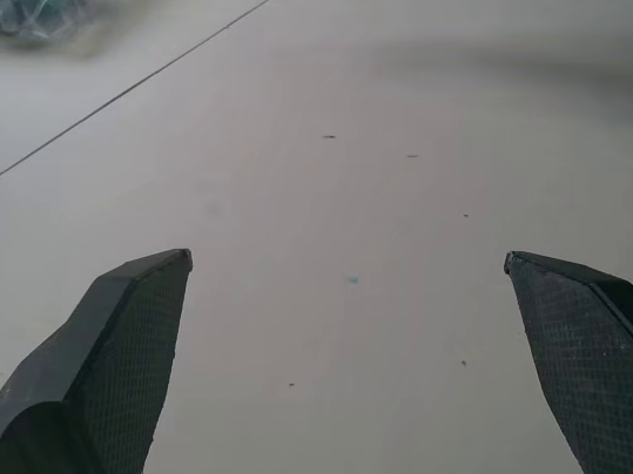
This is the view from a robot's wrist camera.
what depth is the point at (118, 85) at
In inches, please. 11.9in
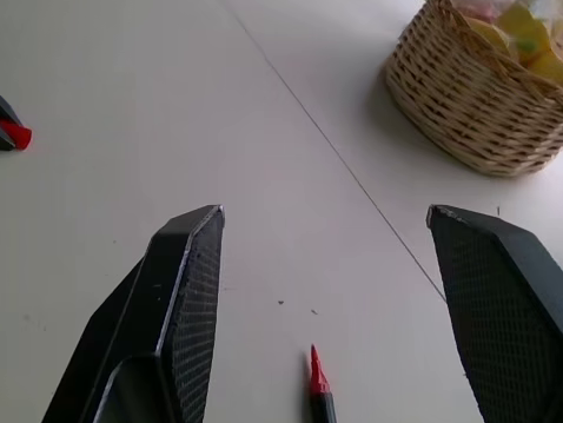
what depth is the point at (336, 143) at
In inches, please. 16.4in
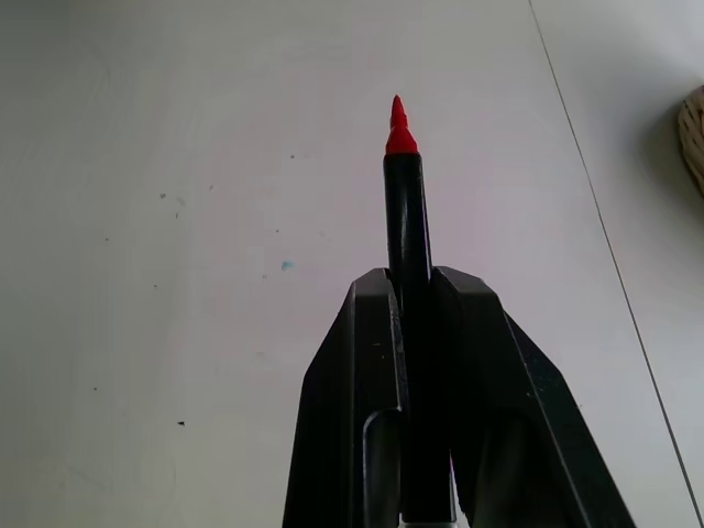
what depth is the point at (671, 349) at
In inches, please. 10.1in
